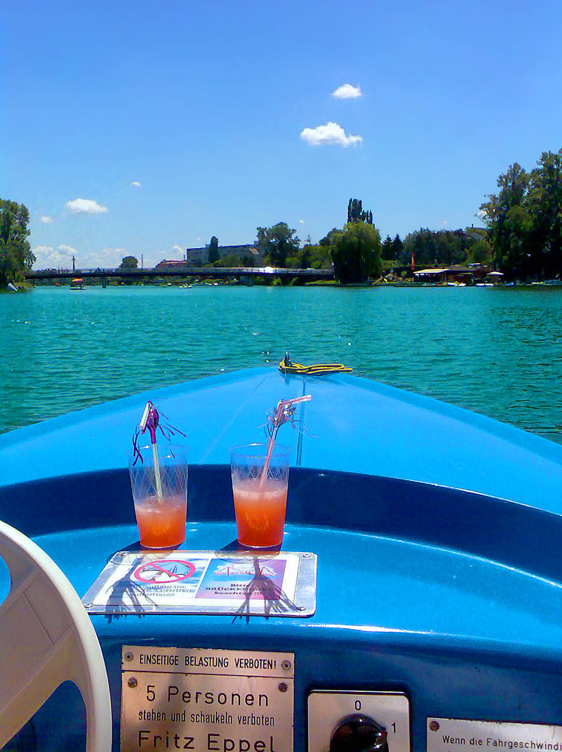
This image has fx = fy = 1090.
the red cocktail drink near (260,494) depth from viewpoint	5 ft
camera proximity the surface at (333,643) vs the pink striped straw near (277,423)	the surface at (333,643)
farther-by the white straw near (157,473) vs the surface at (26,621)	1 ft
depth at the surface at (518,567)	5 ft
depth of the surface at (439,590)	4 ft
